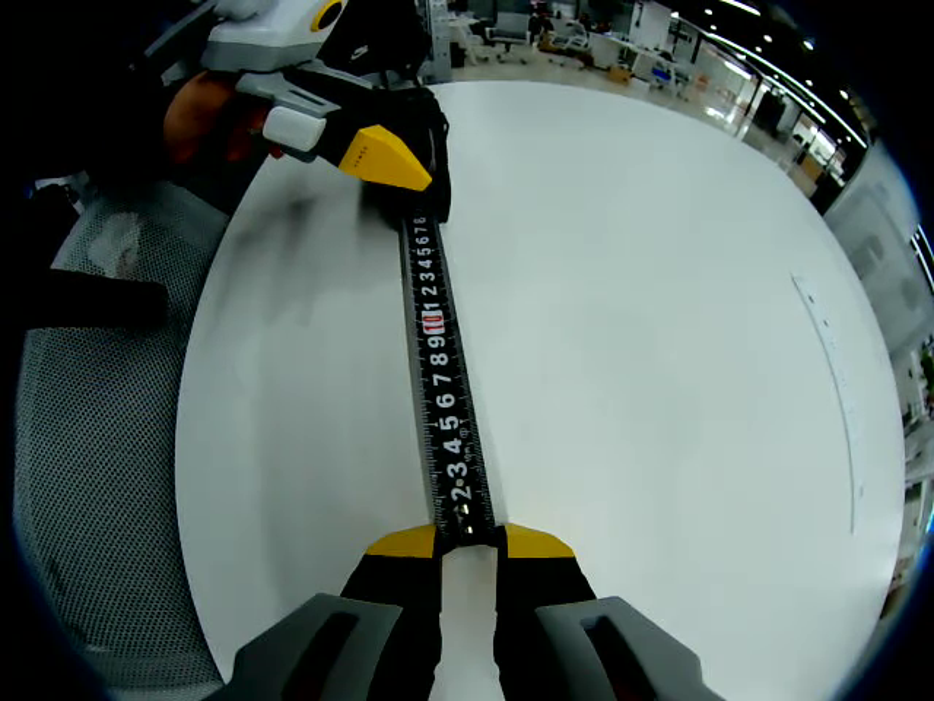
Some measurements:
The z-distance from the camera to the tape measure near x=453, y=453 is 11.8 centimeters.
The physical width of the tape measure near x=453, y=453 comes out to 2.2 centimeters.
